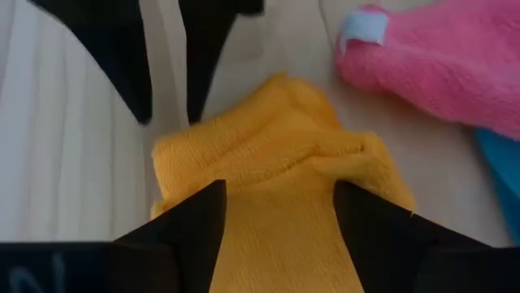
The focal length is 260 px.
Q: How much reach is still needed along the approach axis to get level with the pink towel at <444, 61>?
A: 44 mm
B: 69 mm
C: 19 mm
D: 29 mm
A: A
Q: What depth does the camera see the orange towel at <275, 146> at?
A: 451 mm
B: 125 mm
C: 237 mm
D: 858 mm
A: B
Q: I need to center on the pink towel at <444, 61>. Shift left or right?
A: right
B: left
A: A
Q: What would it take, sideways and vertically, for the arm to point at the orange towel at <275, 146> (millimeters)?
A: 4 mm to the left, 14 mm up
Q: Which direction, up or down in its own view, must the hand go to point right at the pink towel at <444, 61>?
A: down
B: up
A: B
